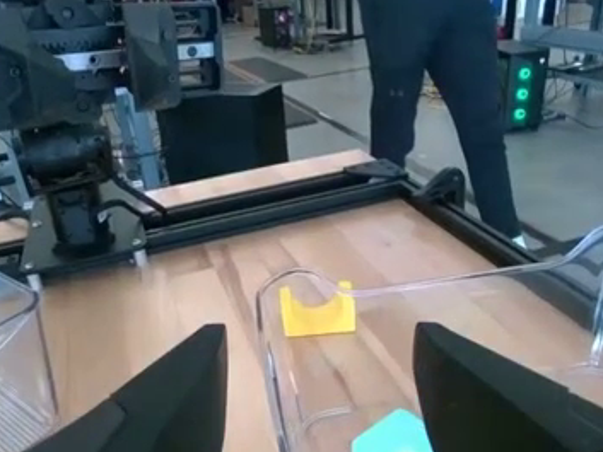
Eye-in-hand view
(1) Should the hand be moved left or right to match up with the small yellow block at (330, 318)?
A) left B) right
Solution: B
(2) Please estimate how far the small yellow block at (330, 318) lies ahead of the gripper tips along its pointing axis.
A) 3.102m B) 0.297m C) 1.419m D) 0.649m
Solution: B
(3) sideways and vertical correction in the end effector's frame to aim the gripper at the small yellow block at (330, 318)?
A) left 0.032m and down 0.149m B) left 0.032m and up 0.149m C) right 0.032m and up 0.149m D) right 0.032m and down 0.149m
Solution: D
